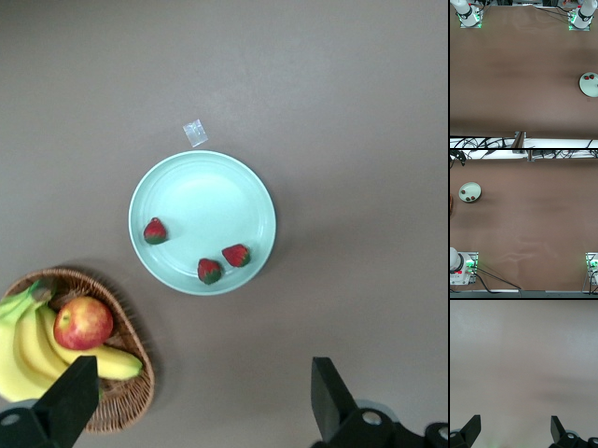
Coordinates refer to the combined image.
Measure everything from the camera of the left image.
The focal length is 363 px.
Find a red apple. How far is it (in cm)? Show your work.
Pixel: (83, 323)
Endpoints: (54, 323), (113, 323)
Apparent size = 113 − 54 = 59 px
Actual size ≈ 7.9 cm
Depth = focal length × actual size / apparent size = 363 × 7.9 / 59 = 48.6 cm
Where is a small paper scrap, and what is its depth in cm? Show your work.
Pixel: (195, 134)
Endpoints: (190, 122), (201, 144)
Apparent size = √((201 − 190)² + (144 − 122)²) = 25 px
Actual size ≈ 3.1 cm
Depth = focal length × actual size / apparent size = 363 × 3.1 / 25 = 45.0 cm
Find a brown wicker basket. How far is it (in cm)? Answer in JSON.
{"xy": [118, 401], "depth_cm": 57.5}
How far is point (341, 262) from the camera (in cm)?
50.2
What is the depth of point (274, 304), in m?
0.524
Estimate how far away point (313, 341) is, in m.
0.532
